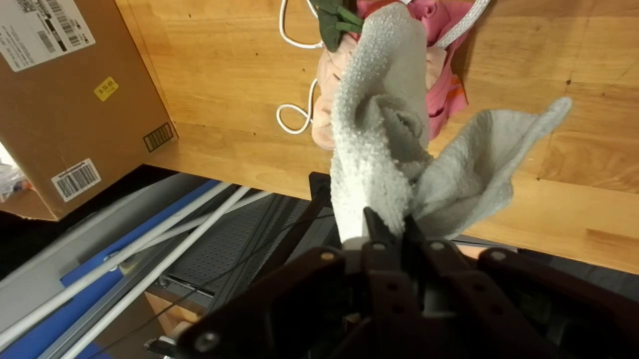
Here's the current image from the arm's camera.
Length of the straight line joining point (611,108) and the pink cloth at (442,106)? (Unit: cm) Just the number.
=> 21.5
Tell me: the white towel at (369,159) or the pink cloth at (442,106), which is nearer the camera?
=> white towel
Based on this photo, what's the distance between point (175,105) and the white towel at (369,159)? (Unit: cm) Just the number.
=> 75.6
